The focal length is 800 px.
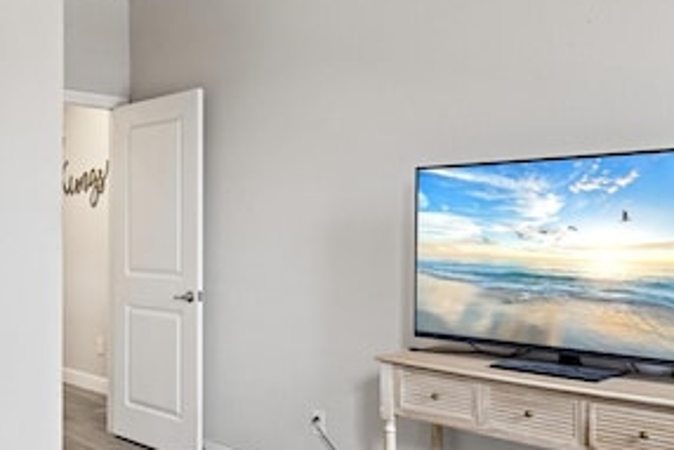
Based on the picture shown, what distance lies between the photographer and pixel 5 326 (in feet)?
11.0

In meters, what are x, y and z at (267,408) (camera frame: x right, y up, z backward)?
(-0.36, -0.95, -4.10)

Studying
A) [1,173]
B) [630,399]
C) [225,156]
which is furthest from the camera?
[225,156]

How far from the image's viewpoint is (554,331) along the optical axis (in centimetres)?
285

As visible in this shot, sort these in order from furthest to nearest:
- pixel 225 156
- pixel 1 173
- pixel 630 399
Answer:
pixel 225 156, pixel 1 173, pixel 630 399

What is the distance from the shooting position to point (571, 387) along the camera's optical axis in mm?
2607

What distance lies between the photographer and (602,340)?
274 cm

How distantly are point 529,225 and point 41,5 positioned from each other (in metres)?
2.30

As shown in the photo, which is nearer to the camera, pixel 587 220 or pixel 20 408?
pixel 587 220

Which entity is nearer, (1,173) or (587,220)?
(587,220)

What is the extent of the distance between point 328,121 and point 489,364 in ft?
4.81

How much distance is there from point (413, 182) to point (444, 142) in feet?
0.70

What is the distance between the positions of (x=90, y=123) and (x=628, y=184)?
4.52 m

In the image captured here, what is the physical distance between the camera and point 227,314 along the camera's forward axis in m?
4.31

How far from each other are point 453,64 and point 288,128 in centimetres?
93

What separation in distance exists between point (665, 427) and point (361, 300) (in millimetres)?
1515

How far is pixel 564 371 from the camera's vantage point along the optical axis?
2.75 metres

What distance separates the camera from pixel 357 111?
375 centimetres

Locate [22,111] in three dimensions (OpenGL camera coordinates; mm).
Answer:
(-1413, 513, -3429)

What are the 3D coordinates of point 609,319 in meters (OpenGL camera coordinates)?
(0.84, -0.30, -2.73)

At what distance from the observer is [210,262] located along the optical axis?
14.5 feet

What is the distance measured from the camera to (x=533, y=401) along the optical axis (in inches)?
107

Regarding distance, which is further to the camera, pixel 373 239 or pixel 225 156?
pixel 225 156
